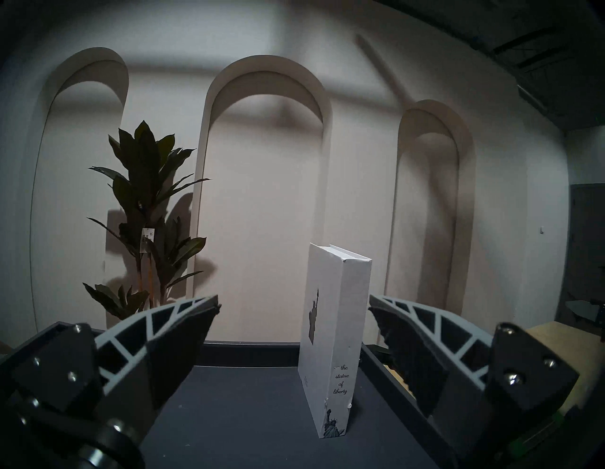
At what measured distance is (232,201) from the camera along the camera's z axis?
153.3 centimetres

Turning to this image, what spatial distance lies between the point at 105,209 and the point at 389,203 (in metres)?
1.91

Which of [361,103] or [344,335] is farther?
[361,103]

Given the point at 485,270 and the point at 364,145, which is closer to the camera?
the point at 364,145

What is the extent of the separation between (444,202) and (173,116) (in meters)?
2.14

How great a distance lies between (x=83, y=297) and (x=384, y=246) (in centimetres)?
212.5

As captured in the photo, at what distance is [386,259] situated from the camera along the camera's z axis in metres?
1.57

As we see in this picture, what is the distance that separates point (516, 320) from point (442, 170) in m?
1.84

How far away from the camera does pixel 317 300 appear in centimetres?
38.3

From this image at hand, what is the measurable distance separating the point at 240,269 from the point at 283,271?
0.990 feet

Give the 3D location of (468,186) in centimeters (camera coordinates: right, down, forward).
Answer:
(144.2, -39.2, 178.9)

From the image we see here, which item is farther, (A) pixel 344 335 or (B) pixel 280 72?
(B) pixel 280 72

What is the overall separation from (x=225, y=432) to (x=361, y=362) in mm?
308

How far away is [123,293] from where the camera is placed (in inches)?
45.11

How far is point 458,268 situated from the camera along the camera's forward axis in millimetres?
1830

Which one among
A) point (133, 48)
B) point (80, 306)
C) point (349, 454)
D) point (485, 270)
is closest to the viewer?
point (349, 454)

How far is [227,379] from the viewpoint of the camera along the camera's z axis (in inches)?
15.95

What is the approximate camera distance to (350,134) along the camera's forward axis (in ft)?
4.85

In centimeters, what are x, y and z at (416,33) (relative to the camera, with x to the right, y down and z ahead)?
(98.7, -165.9, 157.2)

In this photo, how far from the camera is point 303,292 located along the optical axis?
1.65 metres

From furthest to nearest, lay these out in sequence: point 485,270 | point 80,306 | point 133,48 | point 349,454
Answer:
point 485,270 → point 80,306 → point 133,48 → point 349,454

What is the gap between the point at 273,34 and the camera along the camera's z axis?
4.408 feet

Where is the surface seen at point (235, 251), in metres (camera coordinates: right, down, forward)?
(-0.422, 0.122, 1.554)
